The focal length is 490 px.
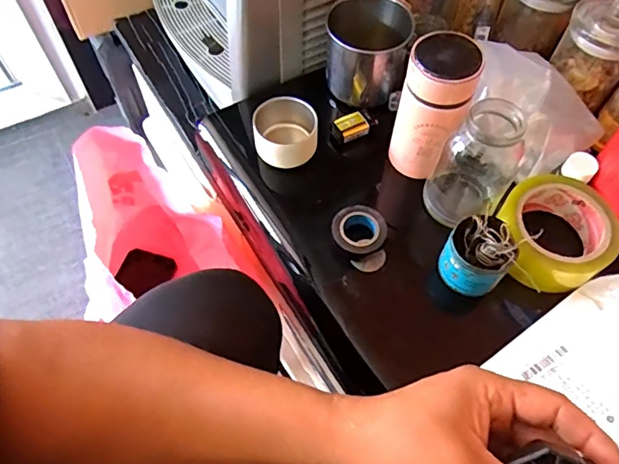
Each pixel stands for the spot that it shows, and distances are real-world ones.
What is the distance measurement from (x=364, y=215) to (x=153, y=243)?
588 mm

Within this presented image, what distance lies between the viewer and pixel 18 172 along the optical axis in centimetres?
105.2

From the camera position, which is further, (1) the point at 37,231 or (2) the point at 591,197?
(1) the point at 37,231

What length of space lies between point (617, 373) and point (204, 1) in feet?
2.125

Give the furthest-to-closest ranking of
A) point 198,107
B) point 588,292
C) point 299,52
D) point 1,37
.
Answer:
point 1,37 > point 198,107 > point 299,52 > point 588,292

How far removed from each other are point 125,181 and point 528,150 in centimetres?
57.2

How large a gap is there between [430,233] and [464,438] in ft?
1.029

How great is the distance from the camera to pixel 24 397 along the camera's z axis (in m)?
0.278

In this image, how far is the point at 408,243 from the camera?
23.49 inches

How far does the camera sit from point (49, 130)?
3.531 ft

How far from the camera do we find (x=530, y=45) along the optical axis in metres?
0.550

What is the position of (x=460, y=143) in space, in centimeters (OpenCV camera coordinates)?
(13.2, -7.8, 42.9)

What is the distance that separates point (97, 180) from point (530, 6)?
537 mm

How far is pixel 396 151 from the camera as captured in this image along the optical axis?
0.509 meters

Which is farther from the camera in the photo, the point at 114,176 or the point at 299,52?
the point at 114,176

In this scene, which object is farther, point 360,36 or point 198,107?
point 198,107

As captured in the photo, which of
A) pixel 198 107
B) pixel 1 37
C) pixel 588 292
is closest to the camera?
pixel 588 292

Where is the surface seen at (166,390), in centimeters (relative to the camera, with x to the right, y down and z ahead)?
(-8.3, 9.1, 28.6)

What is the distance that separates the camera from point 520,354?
0.421 metres

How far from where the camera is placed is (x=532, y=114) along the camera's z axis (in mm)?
483

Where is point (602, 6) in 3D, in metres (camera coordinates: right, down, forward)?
(0.283, -0.218, 0.469)

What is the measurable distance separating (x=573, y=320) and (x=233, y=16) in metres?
0.436

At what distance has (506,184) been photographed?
1.456ft
